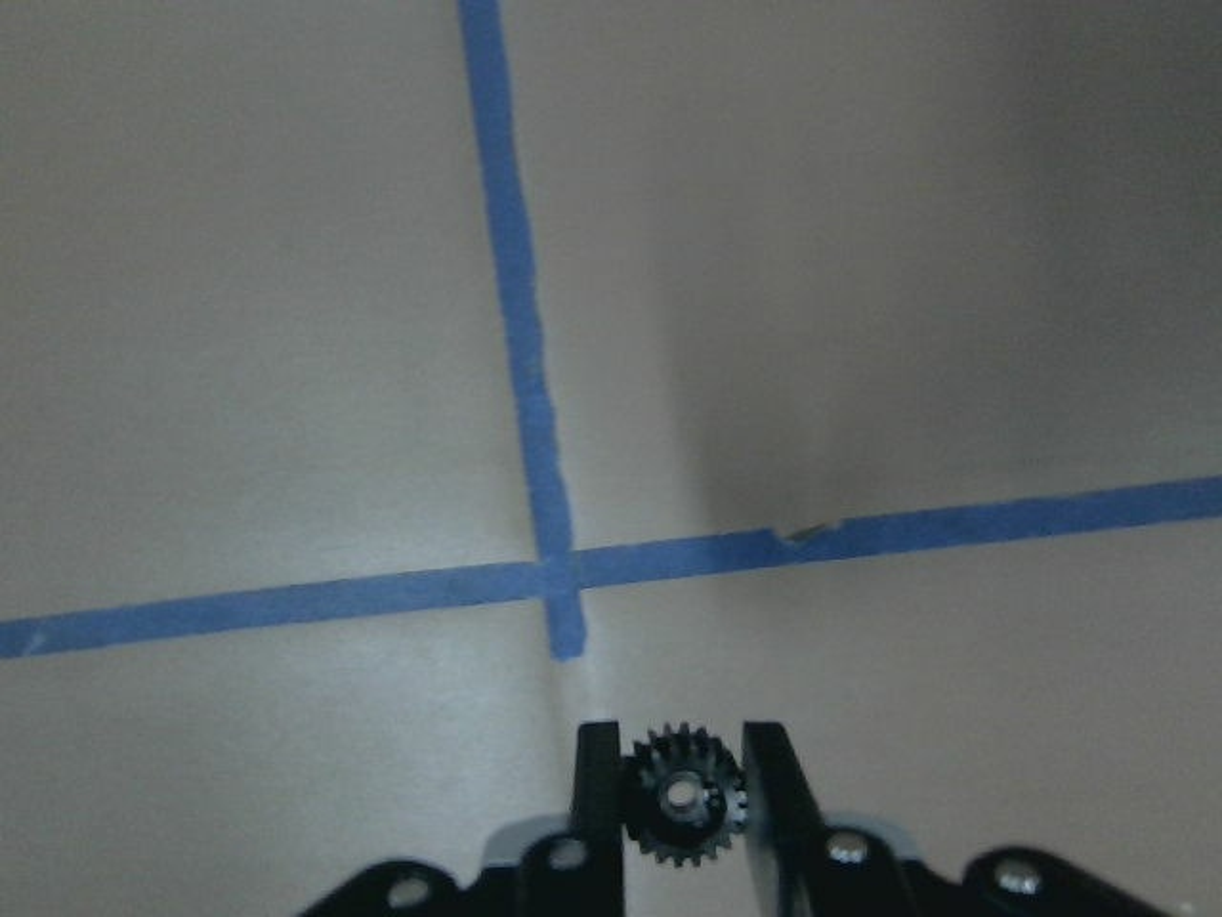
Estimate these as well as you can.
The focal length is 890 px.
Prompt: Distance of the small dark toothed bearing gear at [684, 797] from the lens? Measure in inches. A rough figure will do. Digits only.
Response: 5

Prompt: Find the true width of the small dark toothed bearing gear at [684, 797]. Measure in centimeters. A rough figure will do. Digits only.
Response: 2

